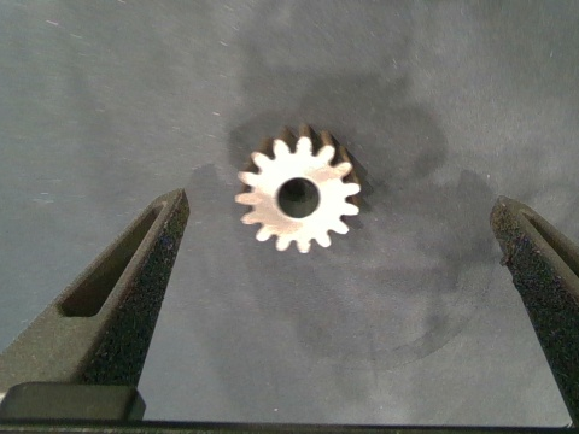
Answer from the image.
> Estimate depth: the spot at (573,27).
Approx. 5.1 inches.
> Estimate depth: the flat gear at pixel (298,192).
Approx. 5.6 inches.
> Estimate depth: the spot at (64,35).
Approx. 5.4 inches.
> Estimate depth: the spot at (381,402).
Approx. 8.0 inches.
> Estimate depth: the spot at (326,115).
Approx. 5.7 inches.
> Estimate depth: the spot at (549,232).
Approx. 3.9 inches.
